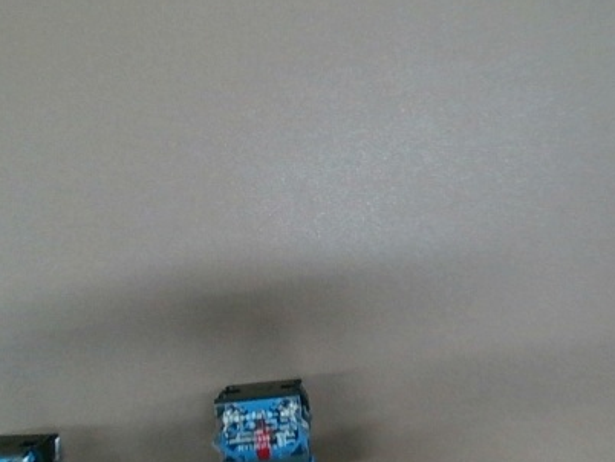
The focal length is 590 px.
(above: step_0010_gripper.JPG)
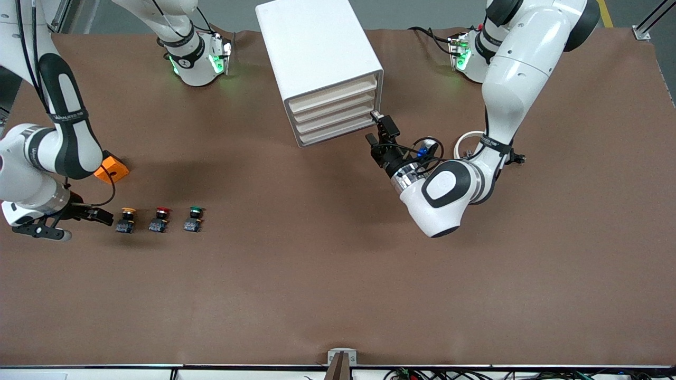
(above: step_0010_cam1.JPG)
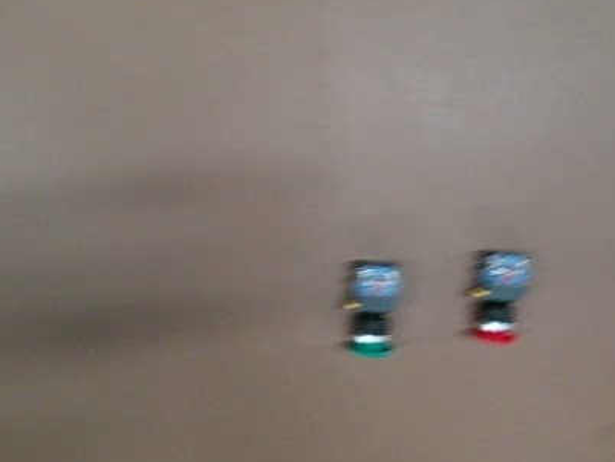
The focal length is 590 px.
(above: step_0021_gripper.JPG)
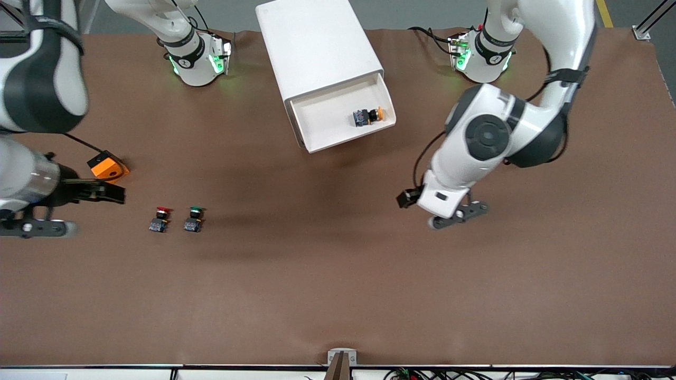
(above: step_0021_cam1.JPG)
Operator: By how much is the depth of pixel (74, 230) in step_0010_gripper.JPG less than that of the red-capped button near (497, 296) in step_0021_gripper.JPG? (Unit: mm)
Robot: 231 millimetres
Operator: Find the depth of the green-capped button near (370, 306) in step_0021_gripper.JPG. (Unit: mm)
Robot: 482 millimetres
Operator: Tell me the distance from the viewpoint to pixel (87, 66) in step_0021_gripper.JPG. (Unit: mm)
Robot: 478 millimetres
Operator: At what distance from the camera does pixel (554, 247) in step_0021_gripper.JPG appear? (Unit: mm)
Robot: 504 millimetres
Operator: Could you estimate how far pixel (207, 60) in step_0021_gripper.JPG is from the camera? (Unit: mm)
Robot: 477 millimetres
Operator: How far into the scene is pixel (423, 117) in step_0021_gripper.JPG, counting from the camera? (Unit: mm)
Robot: 486 millimetres
